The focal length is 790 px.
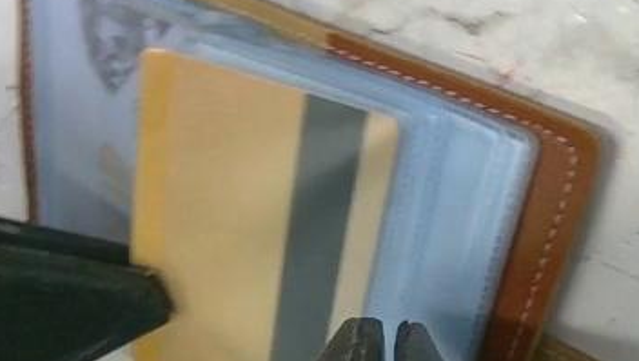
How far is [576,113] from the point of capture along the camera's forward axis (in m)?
0.13

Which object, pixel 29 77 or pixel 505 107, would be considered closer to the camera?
pixel 505 107

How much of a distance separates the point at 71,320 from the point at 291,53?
7.6 cm

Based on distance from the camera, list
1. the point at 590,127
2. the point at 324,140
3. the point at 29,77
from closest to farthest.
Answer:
the point at 590,127 < the point at 324,140 < the point at 29,77

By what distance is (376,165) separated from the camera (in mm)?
151

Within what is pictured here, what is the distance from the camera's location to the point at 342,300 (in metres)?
0.16

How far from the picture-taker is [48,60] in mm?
210

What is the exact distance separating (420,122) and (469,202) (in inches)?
0.68

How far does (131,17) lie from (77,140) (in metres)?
0.04

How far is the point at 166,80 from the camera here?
0.17m

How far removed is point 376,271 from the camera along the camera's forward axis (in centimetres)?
15.7

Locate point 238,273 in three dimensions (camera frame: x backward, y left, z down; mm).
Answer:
(-177, 17, 21)

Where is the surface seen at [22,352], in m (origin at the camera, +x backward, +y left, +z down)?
(-0.177, 0.064, 0.038)

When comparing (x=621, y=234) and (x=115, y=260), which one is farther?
(x=115, y=260)

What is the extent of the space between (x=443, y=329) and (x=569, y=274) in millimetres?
27

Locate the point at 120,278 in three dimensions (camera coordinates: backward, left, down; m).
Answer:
(-0.182, 0.044, 0.022)

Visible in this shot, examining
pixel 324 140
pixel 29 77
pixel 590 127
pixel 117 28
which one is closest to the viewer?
pixel 590 127

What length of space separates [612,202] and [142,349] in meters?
0.12

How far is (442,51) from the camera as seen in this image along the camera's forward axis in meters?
0.15

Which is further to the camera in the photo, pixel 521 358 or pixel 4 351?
pixel 4 351

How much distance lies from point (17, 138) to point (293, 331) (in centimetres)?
11.9

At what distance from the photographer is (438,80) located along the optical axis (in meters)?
0.15

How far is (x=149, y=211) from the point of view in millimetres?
186
